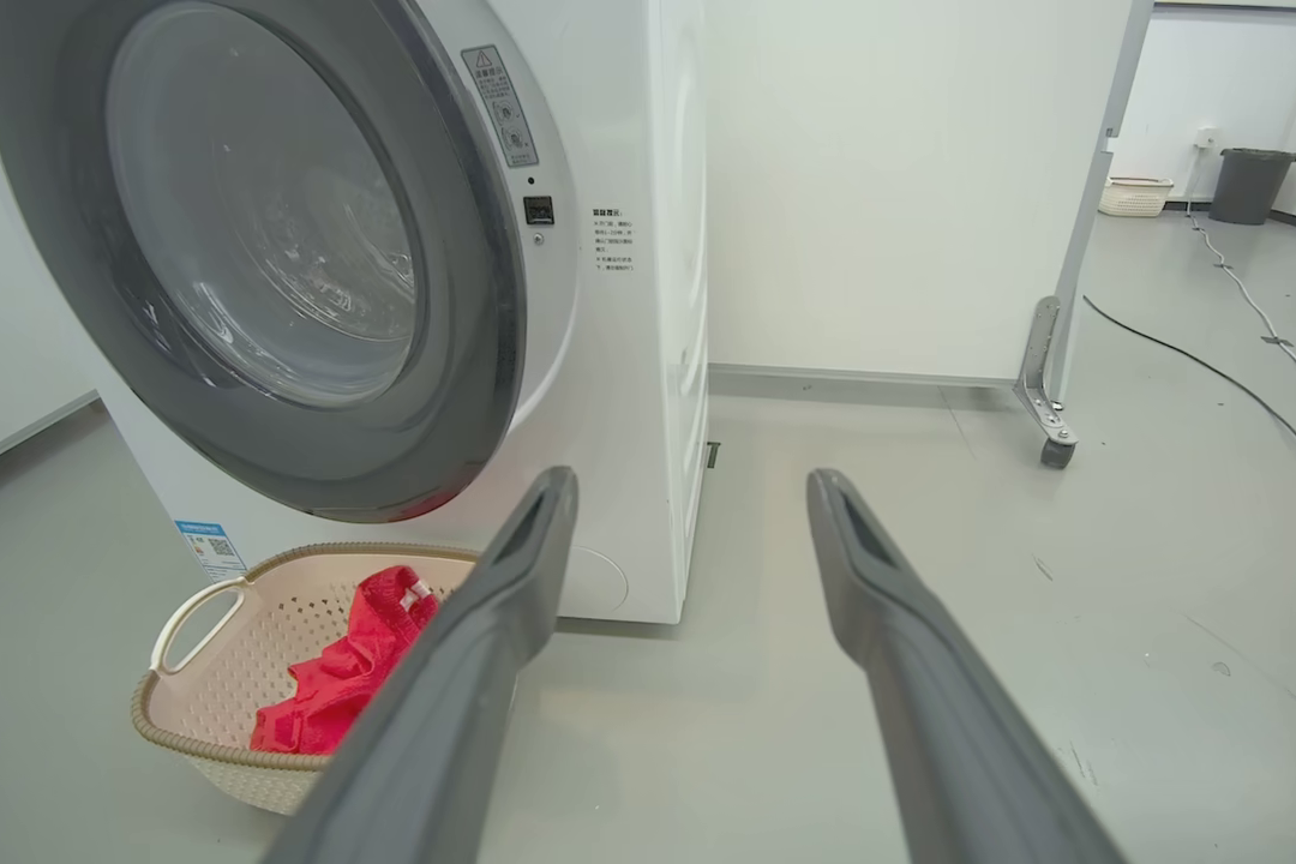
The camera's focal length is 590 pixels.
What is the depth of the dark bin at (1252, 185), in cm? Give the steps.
True span: about 24.3 cm
Endpoints: (1220, 179), (1278, 191)
Span in pixels = sqrt((1278 - 1220)^2 + (191 - 179)^2) = 59 px
Depth = focal length * true span / span in pixels = 590 * 24.3 / 59 = 243.0 cm
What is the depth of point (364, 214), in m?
0.468
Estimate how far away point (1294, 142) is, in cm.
241.5
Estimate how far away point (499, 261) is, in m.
0.338
